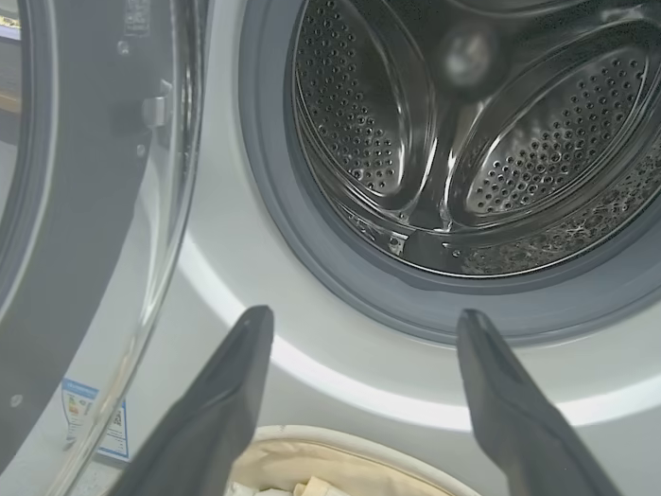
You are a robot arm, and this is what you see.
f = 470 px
pixel <412, 305> further than 20 centimeters from cam
Answer yes or no.
Yes.
How far is pixel <210, 47> from where the picture was taken? Report lengths in centimetres.
Approximately 28.1 centimeters.
How far does the camera sit from pixel <441, 22>? Report lengths in centimetres.
Approximately 53.9 centimeters.
Straight-line distance, pixel <210, 47> to pixel <356, 315>? Report lengths in centimetres.
Approximately 21.1 centimeters.
Let me check the distance from pixel <388, 261> to pixel <441, 22>. Report lengths in centimetres.
Approximately 31.8 centimeters.
I want to know how far pixel <271, 113> is from the camera. Report lengths in centimetres.
Approximately 29.9 centimeters.
Calculate the distance from pixel <412, 305> to pixel <74, 44>. Report lengths in centimetres.
Approximately 27.2 centimeters.
